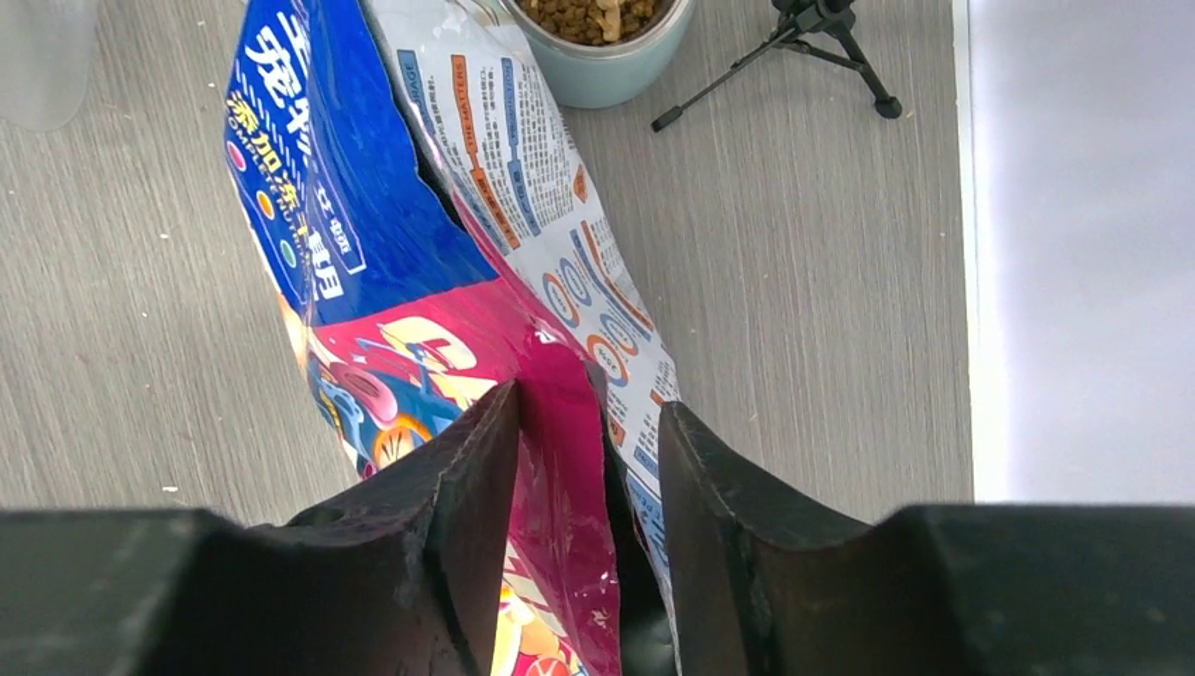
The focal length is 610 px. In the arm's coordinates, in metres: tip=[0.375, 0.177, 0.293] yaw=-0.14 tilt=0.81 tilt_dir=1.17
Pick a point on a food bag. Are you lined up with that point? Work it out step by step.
Food bag: at (416, 190)
Where the gripper would land if lowered straight down: (588, 408)
Gap right in the picture ≈ -0.040 m
Gap up in the picture ≈ 0.053 m
Picture right, in the arm's axes = (cos(yaw), sin(yaw)) = (cos(-0.14), sin(-0.14)) = (0.990, -0.140)
Picture up, in the arm's axes = (-sin(yaw), cos(yaw)) = (0.140, 0.990)
Move = gap right · picture right + gap up · picture up = -0.040 · (0.990, -0.140) + 0.053 · (0.140, 0.990) = (-0.032, 0.058) m
Target = tip + move = (0.375, 0.177) + (-0.032, 0.058) = (0.343, 0.235) m
Distance to move = √((-0.032)² + 0.058²) = 0.066 m
Lined up (within 0.02 m)? 0.066 ≥ 0.02, so no
